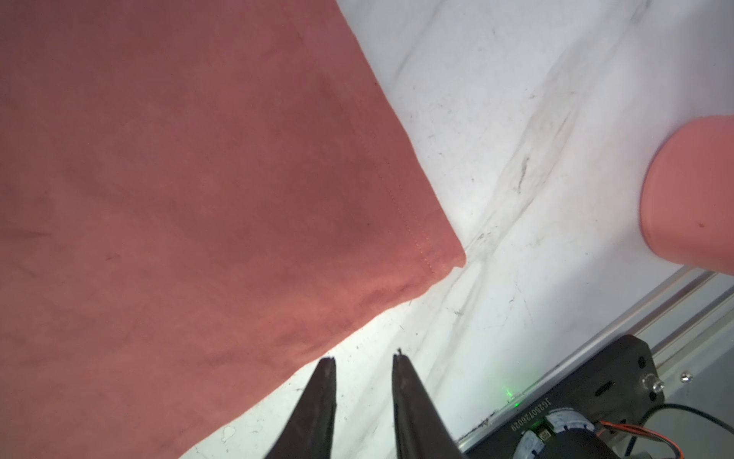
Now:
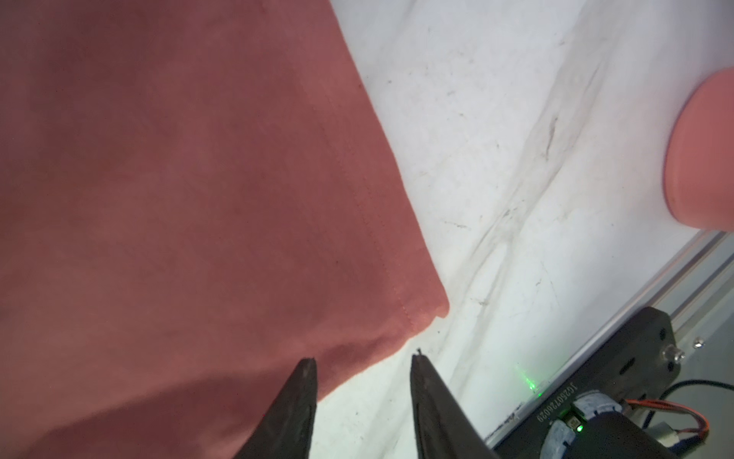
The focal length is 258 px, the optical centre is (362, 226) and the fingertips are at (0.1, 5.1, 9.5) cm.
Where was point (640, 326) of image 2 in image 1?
[617, 351]
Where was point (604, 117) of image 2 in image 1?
[576, 158]
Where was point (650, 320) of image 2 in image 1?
[627, 346]
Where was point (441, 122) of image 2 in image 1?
[423, 159]
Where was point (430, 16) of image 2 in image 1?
[415, 77]
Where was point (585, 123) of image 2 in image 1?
[556, 163]
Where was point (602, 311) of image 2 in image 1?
[579, 333]
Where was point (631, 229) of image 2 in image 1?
[607, 259]
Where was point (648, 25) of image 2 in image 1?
[617, 81]
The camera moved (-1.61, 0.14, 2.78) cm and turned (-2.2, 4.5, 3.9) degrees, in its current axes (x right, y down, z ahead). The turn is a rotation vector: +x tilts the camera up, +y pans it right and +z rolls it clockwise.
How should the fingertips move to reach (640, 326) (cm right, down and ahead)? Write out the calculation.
Match in image 1: (617, 351)
Lens distortion: small
Without the rotation = (617, 351) rotated by (2.2, -4.5, -3.9) degrees = (583, 315)
Disparity in x = 583 − 640 = -57 px
Pixels from centre = 583 − 362 = 221 px
Depth = (focal length × move right − pixels from centre × move ahead) ÷ disparity = (258 × (-1.61) − 221 × 2.78) ÷ (-57) = (-415.38 − 614.38) ÷ (-57) = -1029.76 ÷ (-57) = 18.1 cm
Right of the camera ≈ 19.7 cm
Down from the camera ≈ 6.6 cm
From the fingertips = (right, down, depth) − fingertips = (19.7, 6.6, 18.1) − (0.1, 5.1, 9.5) = (19.6, 1.5, 8.6) cm
Would the fingertips close on that exact spot? no
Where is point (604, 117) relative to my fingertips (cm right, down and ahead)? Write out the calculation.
Match in image 1: (576, 158)
Lens distortion: small
Without the rotation = (576, 158) rotated by (2.2, -4.5, -3.9) degrees = (541, 138)
Disparity in x = 541 − 604 = -63 px
Pixels from centre = 541 − 362 = 179 px
Depth = (focal length × move right − pixels from centre × move ahead) ÷ disparity = (258 × (-1.61) − 179 × 2.78) ÷ (-63) = (-415.38 − 497.62) ÷ (-63) = -913 ÷ (-63) = 14.5 cm
Right of the camera ≈ 13.7 cm
Down from the camera ≈ -5.7 cm
From the fingertips = (right, down, depth) − fingertips = (13.7, -5.7, 14.5) − (0.1, 5.1, 9.5) = (13.6, -10.8, 5.0) cm
Would the fingertips close on that exact spot? no
